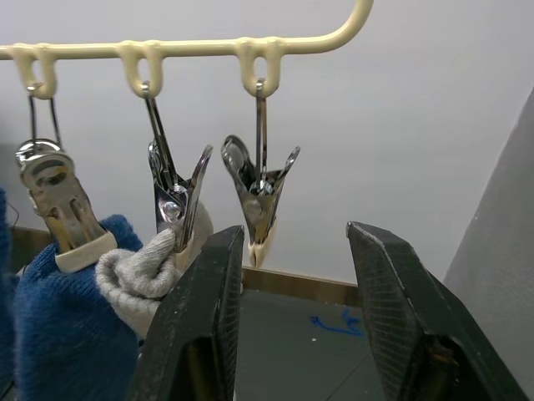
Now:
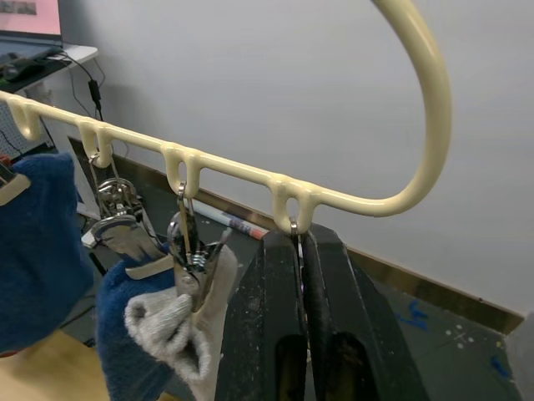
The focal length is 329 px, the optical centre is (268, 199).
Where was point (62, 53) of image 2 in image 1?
out of view
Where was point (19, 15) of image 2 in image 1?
out of view
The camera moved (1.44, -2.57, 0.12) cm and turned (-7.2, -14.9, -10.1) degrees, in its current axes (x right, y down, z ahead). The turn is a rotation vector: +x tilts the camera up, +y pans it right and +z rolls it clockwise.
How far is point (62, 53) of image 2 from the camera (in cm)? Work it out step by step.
Same point in image 1: out of view, so can't triangulate
Estimated depth ≈ 98.6 cm
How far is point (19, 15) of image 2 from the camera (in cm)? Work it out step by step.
Same point in image 1: out of view, so can't triangulate
Estimated depth ≈ 104.9 cm
